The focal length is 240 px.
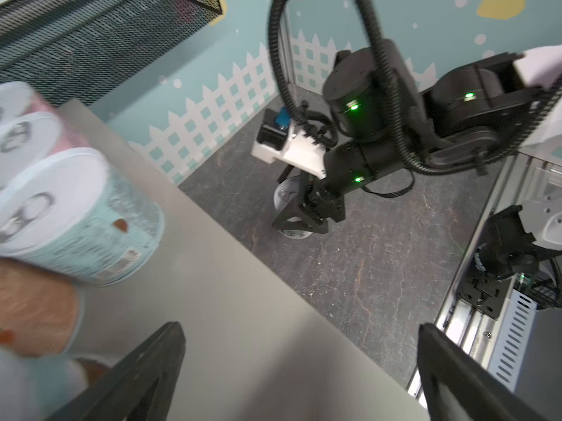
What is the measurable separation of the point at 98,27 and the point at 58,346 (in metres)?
0.38

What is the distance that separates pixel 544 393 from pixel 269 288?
0.51 meters

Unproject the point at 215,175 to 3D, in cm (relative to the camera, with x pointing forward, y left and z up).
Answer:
(71.2, 19.1, 9.8)

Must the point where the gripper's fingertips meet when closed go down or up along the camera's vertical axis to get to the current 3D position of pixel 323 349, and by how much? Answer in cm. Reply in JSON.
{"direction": "down", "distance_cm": 2.9}

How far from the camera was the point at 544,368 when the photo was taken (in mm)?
364

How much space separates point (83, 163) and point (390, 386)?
0.756 ft

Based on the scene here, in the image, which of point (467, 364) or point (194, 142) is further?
point (194, 142)

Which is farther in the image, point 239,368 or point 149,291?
point 149,291

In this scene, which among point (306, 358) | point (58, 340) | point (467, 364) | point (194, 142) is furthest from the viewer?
point (194, 142)

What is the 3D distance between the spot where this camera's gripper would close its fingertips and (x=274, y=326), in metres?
0.06

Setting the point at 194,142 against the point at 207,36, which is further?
the point at 194,142

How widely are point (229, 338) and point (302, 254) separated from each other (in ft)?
1.30

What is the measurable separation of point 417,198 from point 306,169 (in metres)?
0.40

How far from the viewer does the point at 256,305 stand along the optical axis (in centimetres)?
16.1

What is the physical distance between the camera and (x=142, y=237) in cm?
18.5

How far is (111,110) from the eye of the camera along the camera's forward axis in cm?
55.2

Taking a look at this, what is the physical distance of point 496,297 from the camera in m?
0.42

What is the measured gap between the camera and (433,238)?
49.8cm

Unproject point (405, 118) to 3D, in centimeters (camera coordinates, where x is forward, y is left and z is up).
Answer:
(19.9, -11.1, 7.7)

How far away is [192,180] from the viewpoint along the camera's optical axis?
0.72 meters

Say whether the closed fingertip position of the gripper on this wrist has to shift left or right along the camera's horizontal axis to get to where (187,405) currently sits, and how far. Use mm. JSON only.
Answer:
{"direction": "left", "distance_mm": 59}

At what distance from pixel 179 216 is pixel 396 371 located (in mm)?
433

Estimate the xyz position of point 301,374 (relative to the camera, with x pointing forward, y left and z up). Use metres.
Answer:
(0.137, -0.012, -0.087)

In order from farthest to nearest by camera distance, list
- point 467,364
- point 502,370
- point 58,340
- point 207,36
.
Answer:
point 207,36 → point 502,370 → point 58,340 → point 467,364

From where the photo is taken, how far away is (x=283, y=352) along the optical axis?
0.473ft

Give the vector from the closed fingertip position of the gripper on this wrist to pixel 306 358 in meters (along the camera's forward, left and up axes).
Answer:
(0.045, -0.009, -0.033)

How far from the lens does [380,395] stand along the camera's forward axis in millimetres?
125
